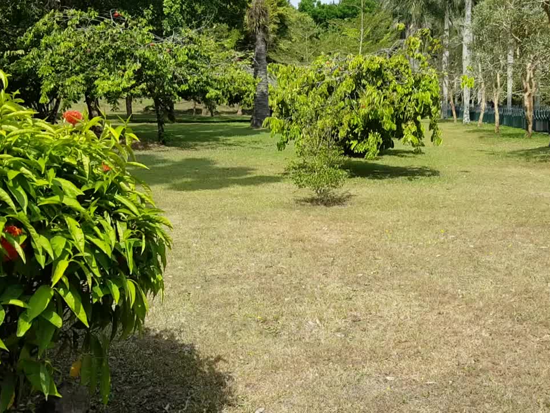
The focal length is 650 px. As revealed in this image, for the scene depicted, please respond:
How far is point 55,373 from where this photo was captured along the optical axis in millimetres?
3978

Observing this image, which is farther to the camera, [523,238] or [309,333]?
[523,238]

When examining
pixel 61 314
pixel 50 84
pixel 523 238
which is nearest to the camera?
pixel 61 314

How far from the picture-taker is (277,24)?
49668mm

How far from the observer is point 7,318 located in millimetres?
2579

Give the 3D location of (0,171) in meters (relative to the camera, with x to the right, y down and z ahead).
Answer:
(-0.96, -0.12, 2.32)

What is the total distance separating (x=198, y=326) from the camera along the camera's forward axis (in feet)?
17.8

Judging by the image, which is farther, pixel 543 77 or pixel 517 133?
pixel 517 133

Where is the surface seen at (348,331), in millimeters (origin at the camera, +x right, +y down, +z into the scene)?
(597, 1015, 5275)

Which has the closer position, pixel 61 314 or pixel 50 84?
pixel 61 314

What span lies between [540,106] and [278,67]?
2150 centimetres

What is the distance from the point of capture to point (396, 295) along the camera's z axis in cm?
618

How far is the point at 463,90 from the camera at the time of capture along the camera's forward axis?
42003 mm

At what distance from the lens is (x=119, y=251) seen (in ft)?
8.34

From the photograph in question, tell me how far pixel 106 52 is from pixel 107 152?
1803cm

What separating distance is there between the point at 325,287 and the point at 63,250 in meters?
4.36

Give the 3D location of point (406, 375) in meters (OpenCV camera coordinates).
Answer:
(0.91, 1.16, 4.47)

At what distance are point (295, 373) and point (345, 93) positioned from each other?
36.2ft

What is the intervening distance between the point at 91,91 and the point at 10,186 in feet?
61.9

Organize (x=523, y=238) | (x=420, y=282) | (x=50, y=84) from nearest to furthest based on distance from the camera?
1. (x=420, y=282)
2. (x=523, y=238)
3. (x=50, y=84)

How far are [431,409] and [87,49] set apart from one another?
1799 cm

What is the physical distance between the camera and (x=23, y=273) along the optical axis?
238 centimetres

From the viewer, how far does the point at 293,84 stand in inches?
598
